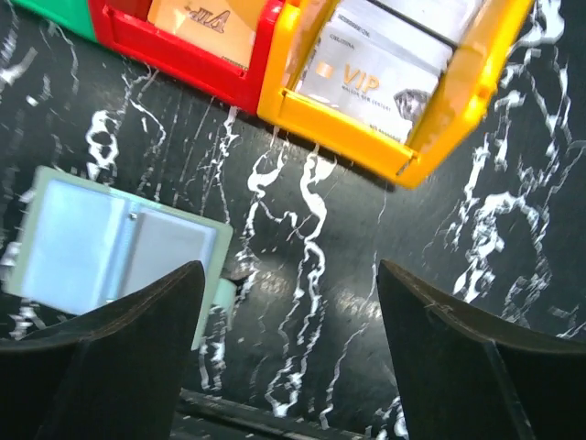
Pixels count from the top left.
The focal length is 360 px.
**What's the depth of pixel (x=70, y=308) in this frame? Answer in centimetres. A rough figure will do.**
28 cm

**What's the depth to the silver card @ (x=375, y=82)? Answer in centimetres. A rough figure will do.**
25 cm

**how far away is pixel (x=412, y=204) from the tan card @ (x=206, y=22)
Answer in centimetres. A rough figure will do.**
20 cm

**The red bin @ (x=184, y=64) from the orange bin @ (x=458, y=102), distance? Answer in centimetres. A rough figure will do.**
17 cm

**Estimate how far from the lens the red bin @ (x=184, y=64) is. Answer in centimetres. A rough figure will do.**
23 cm

